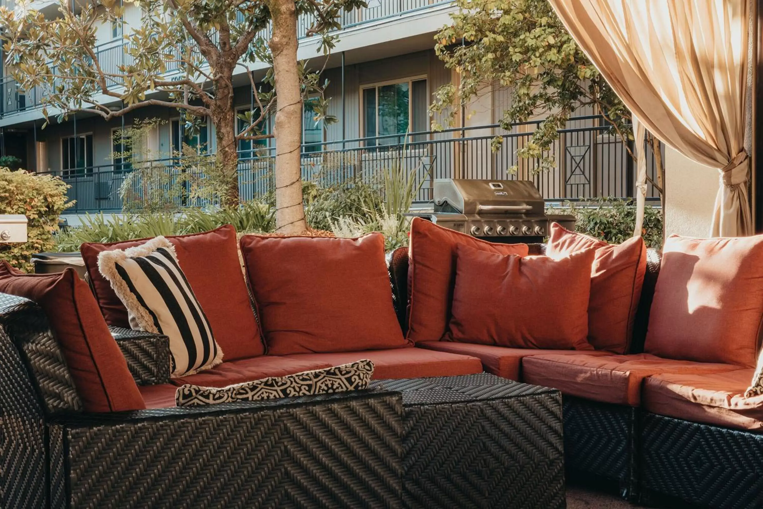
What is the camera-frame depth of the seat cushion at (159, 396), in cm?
238.5
